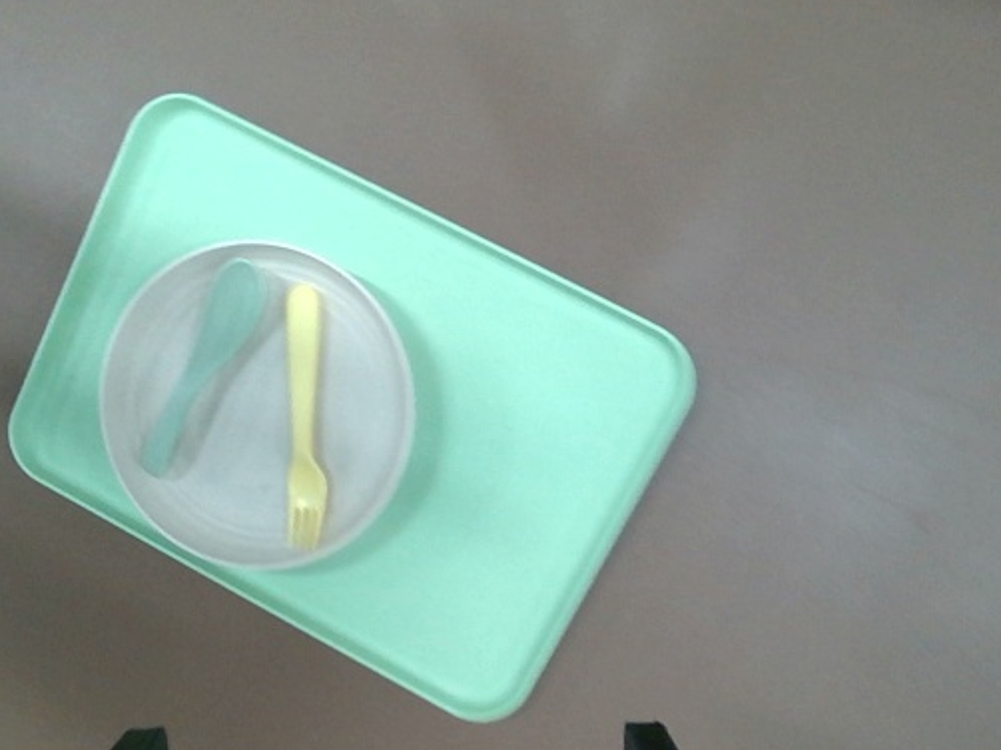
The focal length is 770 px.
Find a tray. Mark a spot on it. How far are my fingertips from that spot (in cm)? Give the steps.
Where the fingertips would meet: at (398, 739), depth ≈ 16.4 cm
Tray: at (553, 399), depth ≈ 46.4 cm
Forward = object depth - fingertip depth = 46.4 - 16.4 = 30.0 cm
Right of the fingertips ≈ 7.3 cm
Down from the fingertips ≈ -9.5 cm
Straight-line distance = √(forward² + right² + down²) = √(30.0² + 7.3² + (-9.5)²) = 32.3 cm
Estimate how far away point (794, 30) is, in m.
0.43
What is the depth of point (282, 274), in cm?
47.6
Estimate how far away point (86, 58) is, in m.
0.49
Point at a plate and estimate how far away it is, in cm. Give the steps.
Pixel: (220, 499)
Opposite edges: (257, 242), (257, 567)
Apparent size = 567 - 242 = 325 px
Physical size ≈ 20.2 cm
Distance from the camera = focal length · physical size / apparent size = 770 · 20.2 / 325 = 47.9 cm
